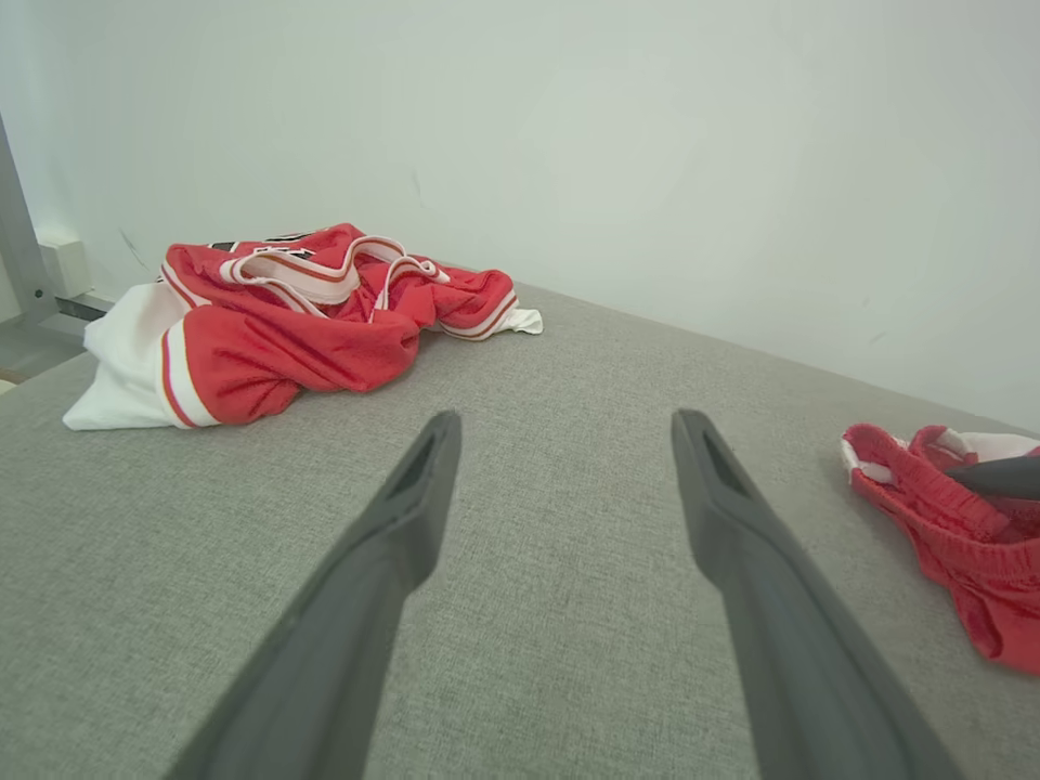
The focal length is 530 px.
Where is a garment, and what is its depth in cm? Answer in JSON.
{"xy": [268, 317], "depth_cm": 27.3}
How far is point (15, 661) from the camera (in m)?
0.174
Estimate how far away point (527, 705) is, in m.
0.188
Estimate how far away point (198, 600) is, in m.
0.198
